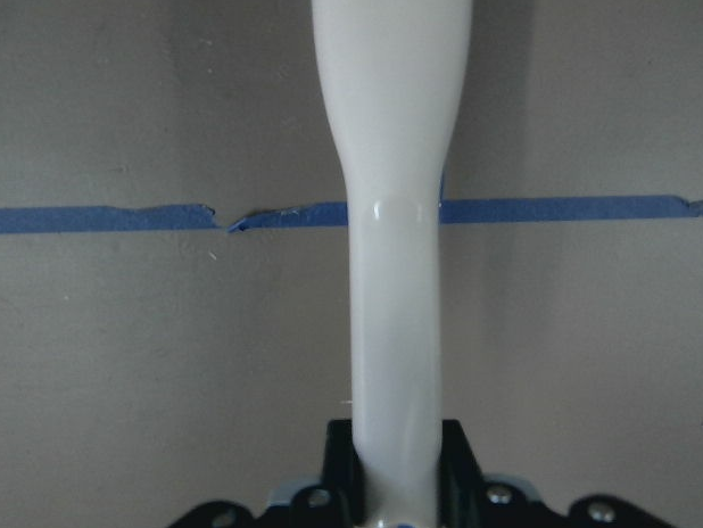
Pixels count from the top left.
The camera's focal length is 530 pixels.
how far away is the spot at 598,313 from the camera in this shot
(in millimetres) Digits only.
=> 232
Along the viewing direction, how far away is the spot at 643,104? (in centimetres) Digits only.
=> 19.6
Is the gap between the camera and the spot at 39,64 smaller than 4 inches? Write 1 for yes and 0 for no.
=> 0
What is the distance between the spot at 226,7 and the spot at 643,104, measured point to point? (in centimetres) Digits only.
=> 15.5
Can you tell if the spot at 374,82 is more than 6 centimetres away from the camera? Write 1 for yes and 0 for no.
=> 1
